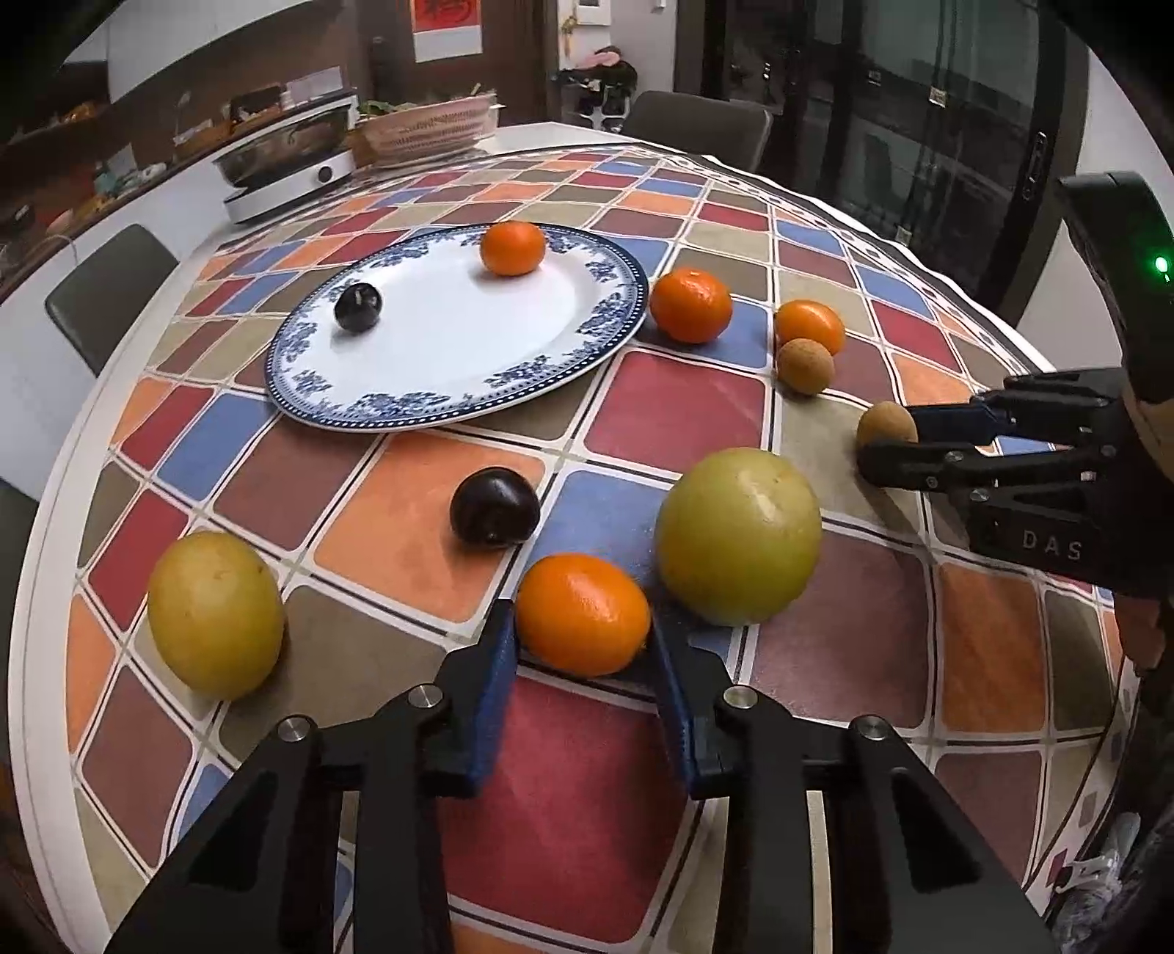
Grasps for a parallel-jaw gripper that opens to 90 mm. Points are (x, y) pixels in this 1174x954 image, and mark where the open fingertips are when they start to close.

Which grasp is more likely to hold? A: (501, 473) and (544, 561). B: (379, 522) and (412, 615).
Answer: A

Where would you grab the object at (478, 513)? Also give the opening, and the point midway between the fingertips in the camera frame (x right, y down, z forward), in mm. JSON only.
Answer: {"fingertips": [[477, 466], [531, 591]], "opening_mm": 52, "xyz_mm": [-26, 8, 142]}

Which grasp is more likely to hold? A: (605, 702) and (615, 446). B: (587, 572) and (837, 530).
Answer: B

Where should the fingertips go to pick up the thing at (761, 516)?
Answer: [[630, 506], [825, 616]]

